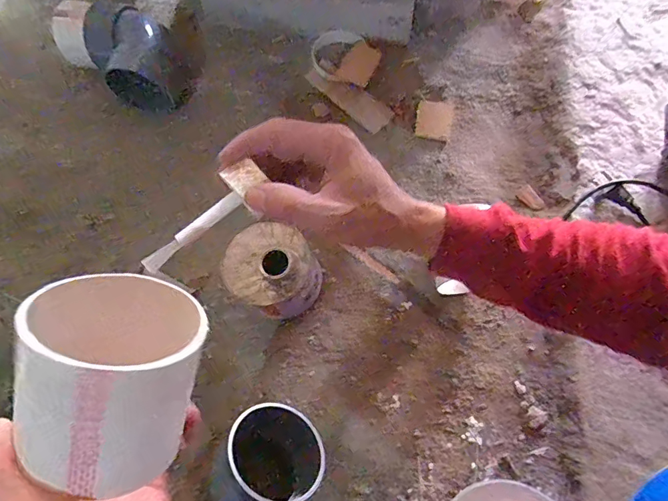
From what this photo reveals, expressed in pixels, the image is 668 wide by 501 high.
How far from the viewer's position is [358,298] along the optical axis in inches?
22.58

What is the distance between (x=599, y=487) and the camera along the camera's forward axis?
0.461 metres

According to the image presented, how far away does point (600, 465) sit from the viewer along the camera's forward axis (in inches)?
18.45

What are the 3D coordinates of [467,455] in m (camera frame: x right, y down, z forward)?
(0.157, 0.239, 0.512)

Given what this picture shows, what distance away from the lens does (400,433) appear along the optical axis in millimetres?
525

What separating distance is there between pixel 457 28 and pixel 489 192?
0.850ft

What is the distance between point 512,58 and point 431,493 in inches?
25.62

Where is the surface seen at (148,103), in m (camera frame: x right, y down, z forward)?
(-0.271, -0.216, 0.668)

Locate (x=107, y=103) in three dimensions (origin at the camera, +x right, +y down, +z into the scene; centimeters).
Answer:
(-32.8, -21.4, 66.6)

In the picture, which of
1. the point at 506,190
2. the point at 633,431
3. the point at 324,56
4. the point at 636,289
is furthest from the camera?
the point at 324,56

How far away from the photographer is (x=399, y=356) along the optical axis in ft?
1.820

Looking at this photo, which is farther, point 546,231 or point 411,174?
point 411,174

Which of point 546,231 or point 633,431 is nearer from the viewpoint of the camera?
point 546,231

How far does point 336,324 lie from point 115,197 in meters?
0.373

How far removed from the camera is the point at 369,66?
0.700 m

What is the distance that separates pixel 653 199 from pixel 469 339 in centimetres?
29.9

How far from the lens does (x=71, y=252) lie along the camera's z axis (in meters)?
0.643

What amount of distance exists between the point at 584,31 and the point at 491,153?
26.1cm

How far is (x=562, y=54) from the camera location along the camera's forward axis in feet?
2.224

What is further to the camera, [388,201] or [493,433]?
[493,433]

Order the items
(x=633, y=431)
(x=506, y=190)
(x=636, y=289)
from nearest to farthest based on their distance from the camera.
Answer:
(x=636, y=289)
(x=633, y=431)
(x=506, y=190)

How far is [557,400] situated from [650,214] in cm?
27.9

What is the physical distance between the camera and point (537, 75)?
2.238ft
